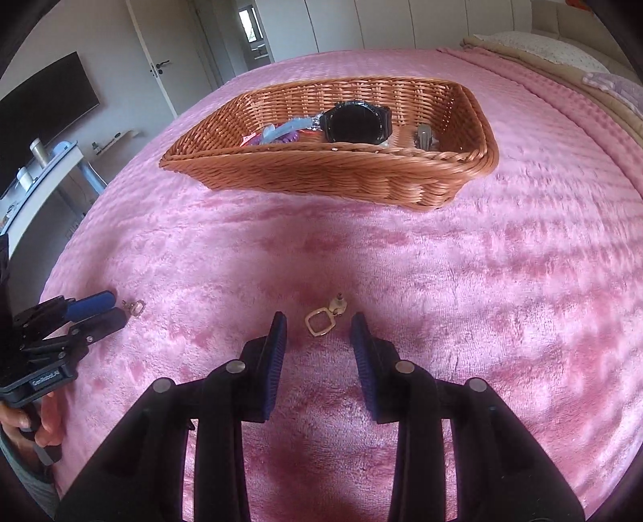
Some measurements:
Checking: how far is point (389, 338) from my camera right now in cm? 11.7 centimeters or so.
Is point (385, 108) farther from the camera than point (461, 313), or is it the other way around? Point (385, 108) is more distant.
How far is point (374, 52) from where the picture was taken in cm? It's about 74.6 centimeters away.
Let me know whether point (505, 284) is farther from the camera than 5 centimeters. yes
